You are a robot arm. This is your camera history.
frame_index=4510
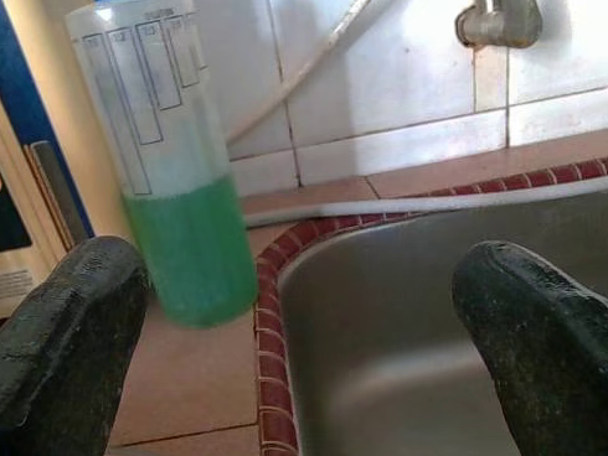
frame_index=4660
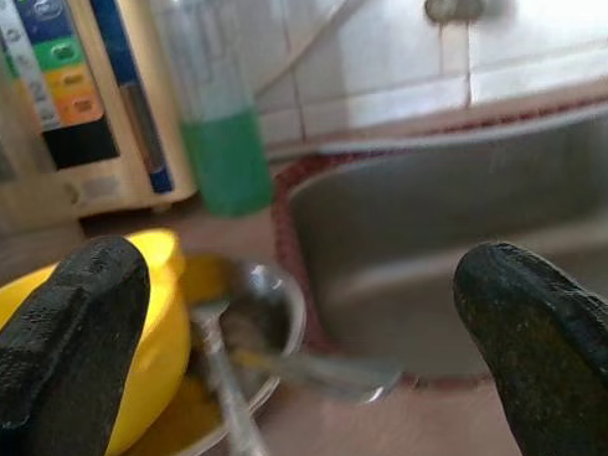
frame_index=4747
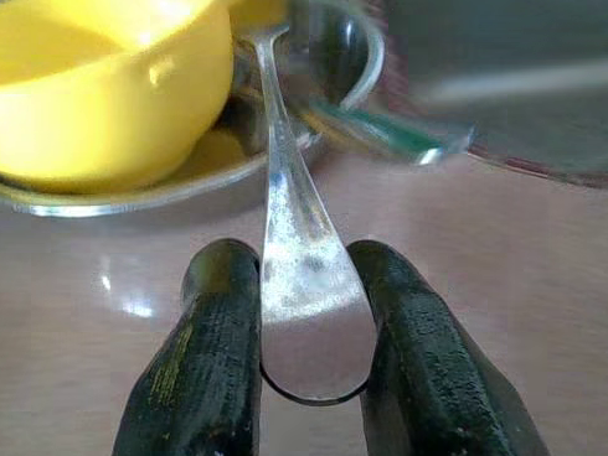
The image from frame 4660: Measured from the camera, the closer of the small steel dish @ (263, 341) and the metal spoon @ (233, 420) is the metal spoon.
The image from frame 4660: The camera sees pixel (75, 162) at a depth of 37.0 centimeters.
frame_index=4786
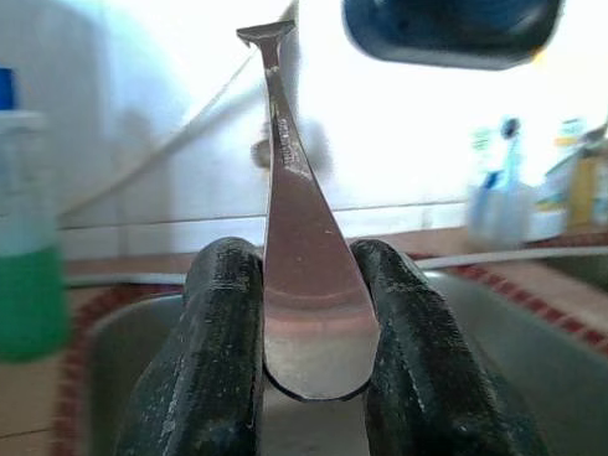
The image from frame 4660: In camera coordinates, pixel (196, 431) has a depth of 19.1 centimeters.
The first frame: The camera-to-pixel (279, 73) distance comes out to 40.6 centimeters.
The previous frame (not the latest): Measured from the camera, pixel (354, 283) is 8.3 centimeters away.
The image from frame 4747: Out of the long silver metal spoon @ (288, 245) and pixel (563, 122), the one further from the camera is pixel (563, 122).
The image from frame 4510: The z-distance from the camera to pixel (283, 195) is 43.6 centimeters.
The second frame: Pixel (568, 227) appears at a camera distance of 54.6 centimeters.
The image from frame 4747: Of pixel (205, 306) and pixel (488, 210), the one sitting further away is pixel (488, 210).
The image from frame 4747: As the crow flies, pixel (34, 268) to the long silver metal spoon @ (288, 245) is 11.6 centimeters.
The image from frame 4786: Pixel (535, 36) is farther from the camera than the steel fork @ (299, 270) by 50.5 centimeters.
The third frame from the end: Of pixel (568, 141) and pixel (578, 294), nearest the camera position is pixel (578, 294).
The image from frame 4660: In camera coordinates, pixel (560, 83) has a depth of 57.7 centimeters.
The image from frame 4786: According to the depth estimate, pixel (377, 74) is 57.9 centimeters from the camera.
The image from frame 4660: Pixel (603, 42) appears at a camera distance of 56.7 centimeters.
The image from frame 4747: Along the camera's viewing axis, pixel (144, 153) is 15.2 centimeters out.
